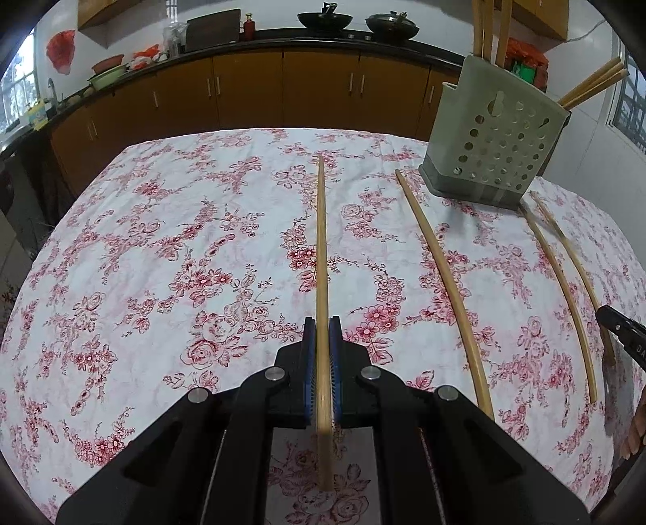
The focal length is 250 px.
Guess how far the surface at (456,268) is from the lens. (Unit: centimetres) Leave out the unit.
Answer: 16
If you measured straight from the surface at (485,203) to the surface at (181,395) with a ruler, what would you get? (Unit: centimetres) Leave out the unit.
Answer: 31
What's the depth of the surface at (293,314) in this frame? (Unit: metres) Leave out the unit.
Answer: 0.14
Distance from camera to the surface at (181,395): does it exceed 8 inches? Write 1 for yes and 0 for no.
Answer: 0
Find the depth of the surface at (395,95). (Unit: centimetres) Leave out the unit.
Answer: 106
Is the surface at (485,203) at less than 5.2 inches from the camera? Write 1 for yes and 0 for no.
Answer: 0
